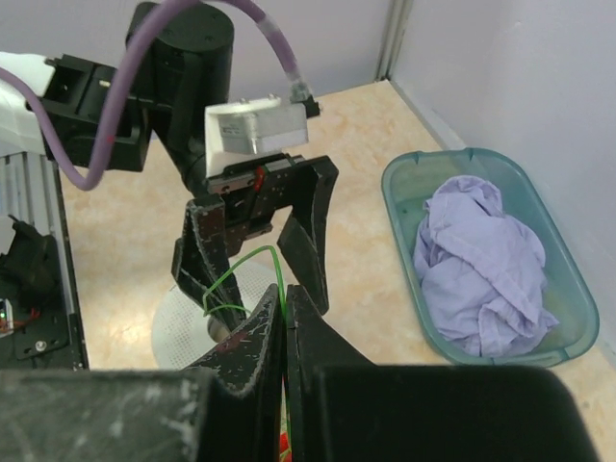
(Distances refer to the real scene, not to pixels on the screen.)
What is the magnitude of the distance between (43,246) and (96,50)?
34.7 cm

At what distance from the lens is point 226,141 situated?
25.1cm

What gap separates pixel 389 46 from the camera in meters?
0.915

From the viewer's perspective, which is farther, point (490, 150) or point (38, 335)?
point (490, 150)

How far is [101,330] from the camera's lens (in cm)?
60.4

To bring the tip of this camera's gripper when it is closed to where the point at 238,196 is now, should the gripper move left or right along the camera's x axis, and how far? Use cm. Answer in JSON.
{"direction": "left", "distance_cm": 4.3}

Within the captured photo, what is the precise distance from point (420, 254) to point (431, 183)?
0.160 m

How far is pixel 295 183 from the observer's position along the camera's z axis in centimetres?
31.2

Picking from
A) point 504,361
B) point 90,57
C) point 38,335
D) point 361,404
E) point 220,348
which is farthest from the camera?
point 90,57

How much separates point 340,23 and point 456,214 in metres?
0.464

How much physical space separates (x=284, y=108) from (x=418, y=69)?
73.9 cm

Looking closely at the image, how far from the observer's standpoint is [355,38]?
34.94 inches

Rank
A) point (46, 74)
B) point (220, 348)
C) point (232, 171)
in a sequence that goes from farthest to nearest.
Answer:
point (46, 74), point (232, 171), point (220, 348)

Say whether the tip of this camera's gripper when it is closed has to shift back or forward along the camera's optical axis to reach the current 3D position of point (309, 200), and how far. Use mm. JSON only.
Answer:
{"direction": "forward", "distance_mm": 169}

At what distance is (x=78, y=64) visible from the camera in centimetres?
31.9

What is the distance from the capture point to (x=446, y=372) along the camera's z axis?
0.034 meters

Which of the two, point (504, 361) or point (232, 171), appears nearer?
point (232, 171)

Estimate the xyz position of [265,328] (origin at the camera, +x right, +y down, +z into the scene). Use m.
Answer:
(-0.010, 0.023, 0.098)

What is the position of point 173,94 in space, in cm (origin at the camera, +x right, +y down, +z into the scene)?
(-9.6, -9.8, 29.6)

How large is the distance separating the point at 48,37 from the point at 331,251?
0.562 m

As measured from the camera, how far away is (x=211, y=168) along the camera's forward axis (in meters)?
0.274

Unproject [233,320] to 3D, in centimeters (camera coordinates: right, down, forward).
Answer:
(-5.3, 6.4, 29.4)

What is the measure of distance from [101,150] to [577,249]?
0.680m

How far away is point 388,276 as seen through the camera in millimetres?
677

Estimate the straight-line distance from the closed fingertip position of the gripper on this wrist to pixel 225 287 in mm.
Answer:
147

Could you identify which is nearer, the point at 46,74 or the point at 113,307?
the point at 46,74

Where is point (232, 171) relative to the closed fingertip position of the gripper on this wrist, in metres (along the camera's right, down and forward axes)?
(-0.044, -0.061, 0.132)
